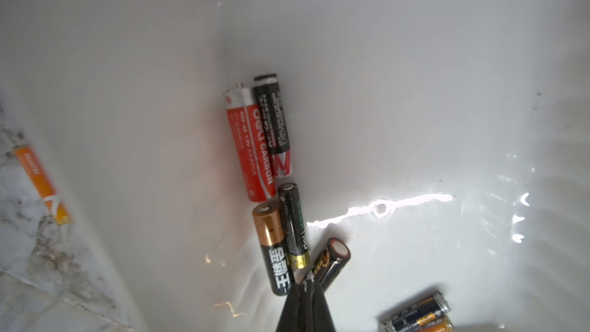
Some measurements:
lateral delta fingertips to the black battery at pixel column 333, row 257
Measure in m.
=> right 0.014 m
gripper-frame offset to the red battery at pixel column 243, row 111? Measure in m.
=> left 0.027 m, up 0.066 m, forward 0.032 m
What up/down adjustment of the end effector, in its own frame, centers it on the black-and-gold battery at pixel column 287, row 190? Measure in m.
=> up 0.031 m
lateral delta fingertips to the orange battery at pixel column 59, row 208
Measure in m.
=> left 0.149 m
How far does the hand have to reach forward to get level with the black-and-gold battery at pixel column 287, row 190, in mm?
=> around 28 mm
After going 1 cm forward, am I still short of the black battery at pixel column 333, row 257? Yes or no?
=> yes
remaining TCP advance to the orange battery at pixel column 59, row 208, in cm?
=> around 4.7 cm
